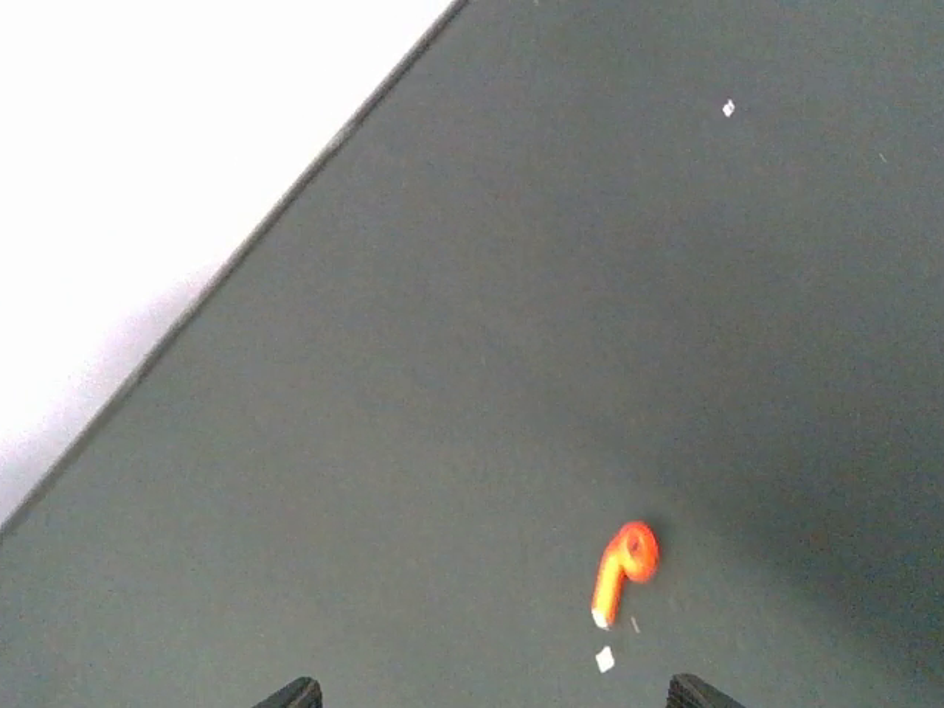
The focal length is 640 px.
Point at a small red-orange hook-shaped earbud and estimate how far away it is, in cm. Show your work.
Location: (630, 556)
Opposite edges: (591, 605), (653, 533)
Size in the image = √((653 - 591)² + (605 - 533)²) = 95 px
Actual size ≈ 3.1 cm
Depth = focal length × actual size / size in the image = 640 × 3.1 / 95 = 20.9 cm
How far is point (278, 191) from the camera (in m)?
0.448
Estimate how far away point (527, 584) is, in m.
0.220
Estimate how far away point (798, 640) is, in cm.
18.3
